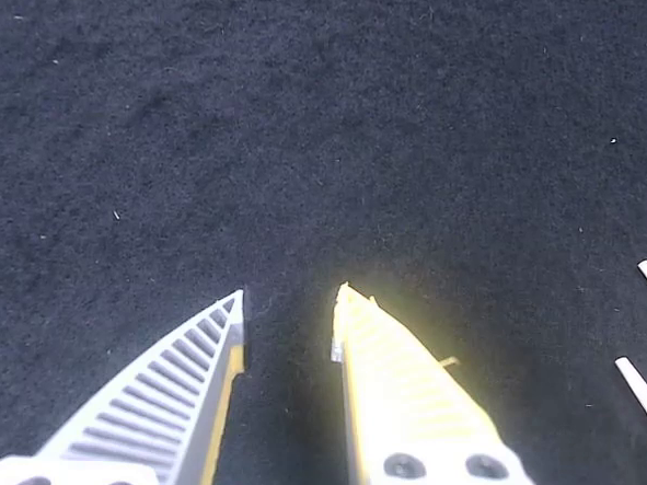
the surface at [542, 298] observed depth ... 17.9 centimetres
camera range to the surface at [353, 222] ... 16.8 centimetres
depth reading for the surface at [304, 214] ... 16.5 centimetres
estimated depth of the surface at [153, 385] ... 9.6 centimetres
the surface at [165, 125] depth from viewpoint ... 16.0 centimetres
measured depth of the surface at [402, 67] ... 18.1 centimetres
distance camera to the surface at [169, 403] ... 9.1 centimetres
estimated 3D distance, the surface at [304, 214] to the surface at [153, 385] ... 8.3 centimetres
